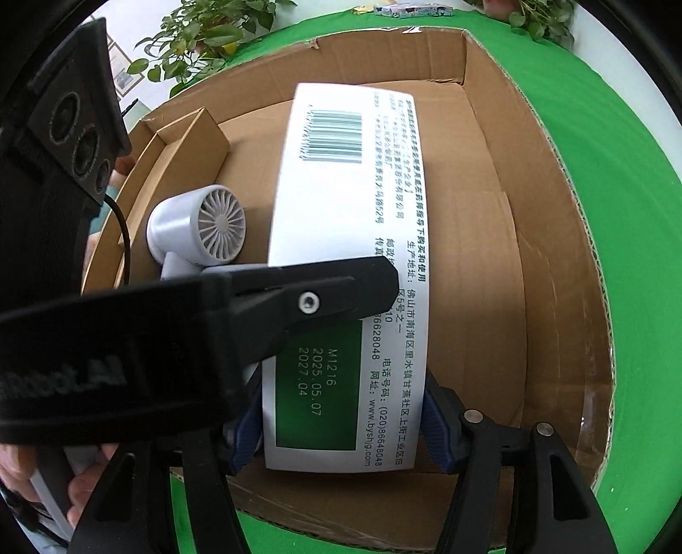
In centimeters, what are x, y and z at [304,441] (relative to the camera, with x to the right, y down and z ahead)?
(-1.4, 5.9, 9.5)

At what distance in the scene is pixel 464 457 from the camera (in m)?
0.06

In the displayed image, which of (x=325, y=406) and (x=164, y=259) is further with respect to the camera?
(x=164, y=259)

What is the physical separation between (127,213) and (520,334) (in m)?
0.34

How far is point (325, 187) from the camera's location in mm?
105

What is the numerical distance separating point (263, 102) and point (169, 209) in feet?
0.70

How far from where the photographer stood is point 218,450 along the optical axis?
0.07 metres

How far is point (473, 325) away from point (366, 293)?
8.0 centimetres

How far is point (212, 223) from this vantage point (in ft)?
0.54

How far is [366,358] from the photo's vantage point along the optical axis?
0.10 m

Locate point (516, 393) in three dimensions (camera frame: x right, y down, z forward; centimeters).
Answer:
(9.8, 5.3, 11.4)

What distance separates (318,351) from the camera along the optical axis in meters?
0.10

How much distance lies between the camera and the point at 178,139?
0.22 meters

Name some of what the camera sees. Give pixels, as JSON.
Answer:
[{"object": "green table cover", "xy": [617, 141]}]

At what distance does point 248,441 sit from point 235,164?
257 millimetres

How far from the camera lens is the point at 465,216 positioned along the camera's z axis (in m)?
0.15

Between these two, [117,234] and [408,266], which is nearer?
[408,266]

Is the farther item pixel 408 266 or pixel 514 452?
pixel 408 266
